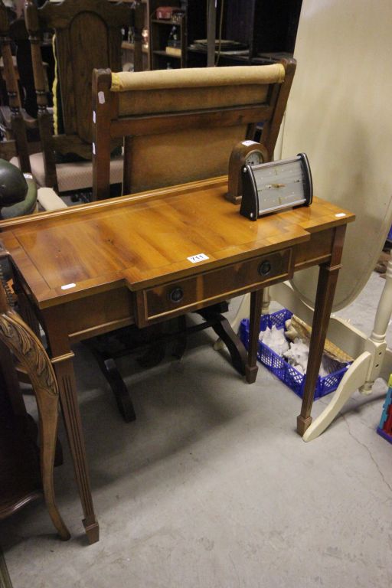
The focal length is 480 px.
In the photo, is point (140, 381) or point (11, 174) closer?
point (11, 174)

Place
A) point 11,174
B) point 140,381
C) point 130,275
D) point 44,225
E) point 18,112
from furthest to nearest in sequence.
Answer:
point 18,112 → point 140,381 → point 11,174 → point 44,225 → point 130,275

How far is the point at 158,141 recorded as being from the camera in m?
1.37

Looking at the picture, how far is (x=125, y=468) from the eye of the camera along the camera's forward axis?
1.60 m

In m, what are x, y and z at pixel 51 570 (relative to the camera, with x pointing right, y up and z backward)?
(-0.39, -0.75, -1.30)

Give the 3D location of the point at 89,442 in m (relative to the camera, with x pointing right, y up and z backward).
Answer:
(-0.38, -0.52, -1.70)

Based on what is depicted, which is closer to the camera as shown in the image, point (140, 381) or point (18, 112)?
point (140, 381)

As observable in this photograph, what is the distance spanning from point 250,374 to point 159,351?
40 centimetres

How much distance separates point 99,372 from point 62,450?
425 millimetres

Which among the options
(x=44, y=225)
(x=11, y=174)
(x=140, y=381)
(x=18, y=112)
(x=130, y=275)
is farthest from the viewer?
(x=18, y=112)

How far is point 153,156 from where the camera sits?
54.8 inches

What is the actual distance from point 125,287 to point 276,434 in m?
0.96

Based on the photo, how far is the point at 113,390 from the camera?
179 cm

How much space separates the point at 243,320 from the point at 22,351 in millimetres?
1306

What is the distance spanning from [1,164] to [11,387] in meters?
0.69

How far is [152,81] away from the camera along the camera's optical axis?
4.00 feet

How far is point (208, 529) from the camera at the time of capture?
1409 millimetres

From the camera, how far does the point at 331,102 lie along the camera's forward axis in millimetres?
1633

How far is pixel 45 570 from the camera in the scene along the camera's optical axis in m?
1.31

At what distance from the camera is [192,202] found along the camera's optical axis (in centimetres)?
139

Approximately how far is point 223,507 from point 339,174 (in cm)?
116

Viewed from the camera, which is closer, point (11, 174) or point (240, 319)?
point (11, 174)

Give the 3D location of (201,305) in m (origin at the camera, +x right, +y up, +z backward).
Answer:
(0.01, -0.03, -1.17)
